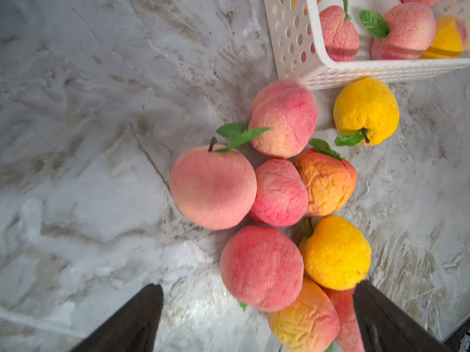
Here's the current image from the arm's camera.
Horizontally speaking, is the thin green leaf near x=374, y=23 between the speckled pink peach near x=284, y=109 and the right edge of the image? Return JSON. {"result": "yes"}
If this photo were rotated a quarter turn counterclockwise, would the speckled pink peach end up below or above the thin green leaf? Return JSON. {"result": "below"}
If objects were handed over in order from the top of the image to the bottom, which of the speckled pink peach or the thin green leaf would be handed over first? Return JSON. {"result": "the thin green leaf"}
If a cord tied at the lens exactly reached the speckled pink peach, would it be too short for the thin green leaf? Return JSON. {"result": "yes"}
